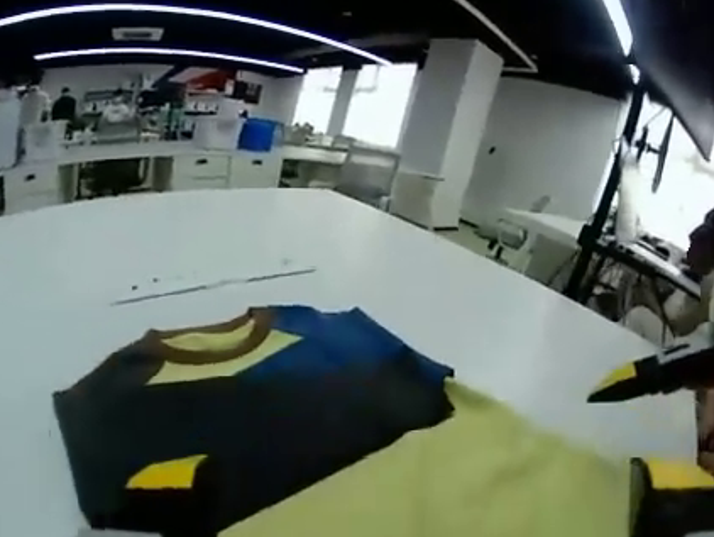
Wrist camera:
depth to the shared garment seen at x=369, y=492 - 0.20m.
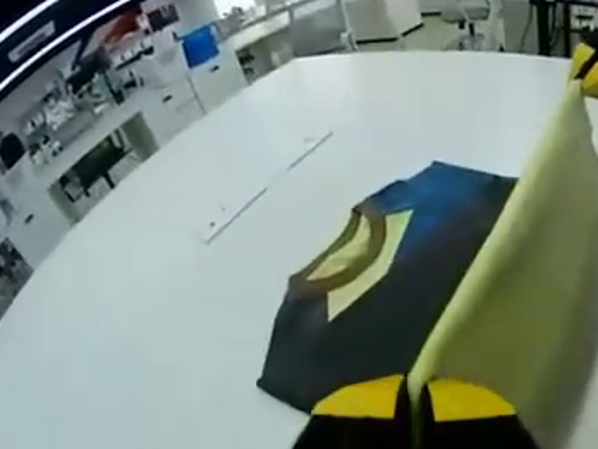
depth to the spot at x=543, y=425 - 0.19m.
